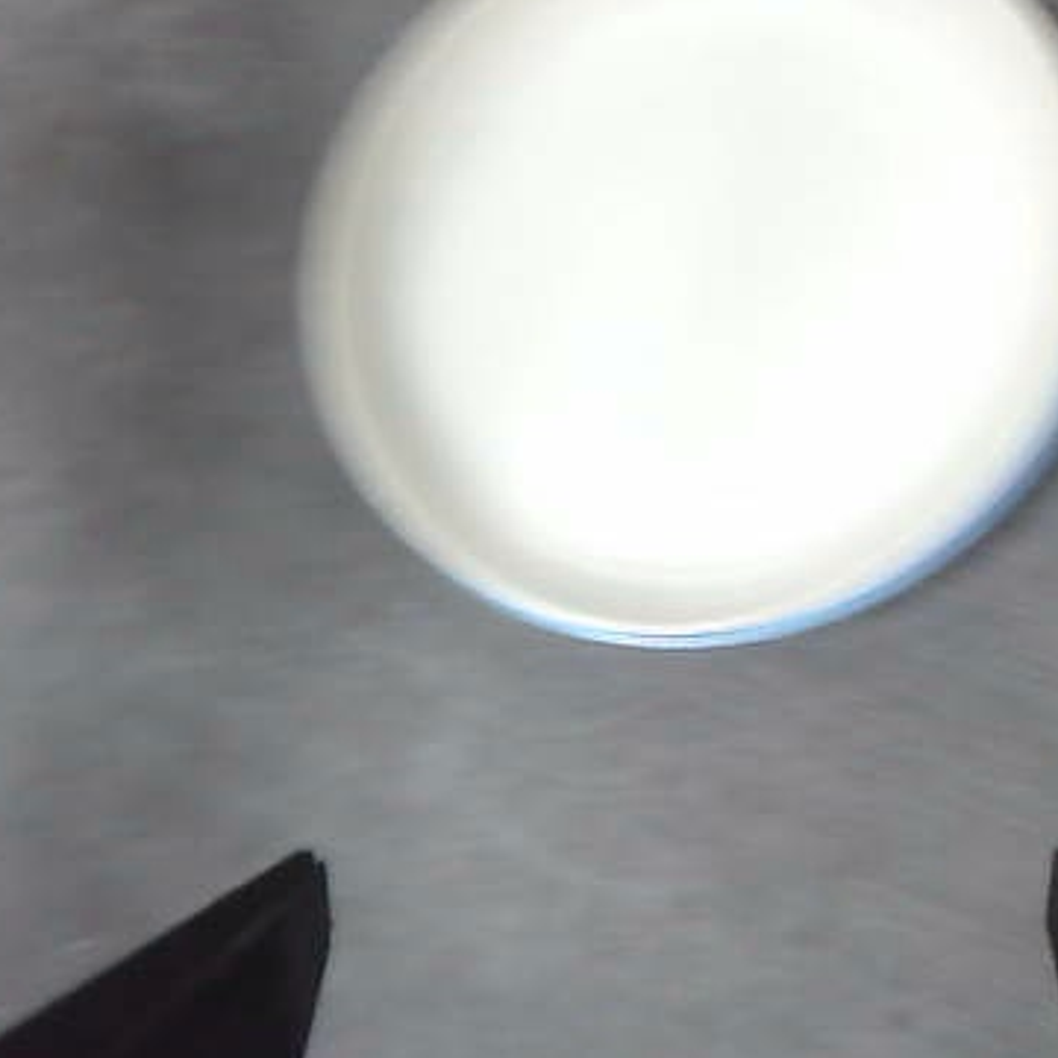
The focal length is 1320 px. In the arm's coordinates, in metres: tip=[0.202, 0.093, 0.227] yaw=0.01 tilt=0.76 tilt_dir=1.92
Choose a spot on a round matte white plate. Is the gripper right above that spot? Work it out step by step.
Round matte white plate: pixel (706, 277)
Where the gripper would land: (946, 984)
Gap right in the image ≈ -0.053 m
Gap up in the image ≈ 0.186 m
Image right, in the arm's axes = (cos(yaw), sin(yaw)) = (cos(0.01), sin(0.01)) = (1.000, 0.010)
Image up, in the arm's axes = (-sin(yaw), cos(yaw)) = (-0.010, 1.000)
Move = gap right × image right + gap up × image up = -0.053 × (1.000, 0.010) + 0.186 × (-0.010, 1.000) = (-0.055, 0.185) m
New position = tip + move = (0.202, 0.093) + (-0.055, 0.185) = (0.147, 0.278) m
Distance to move = √((-0.055)² + 0.185²) = 0.193 m
Lined up (within 0.02 m)? 0.193 ≥ 0.02, so no
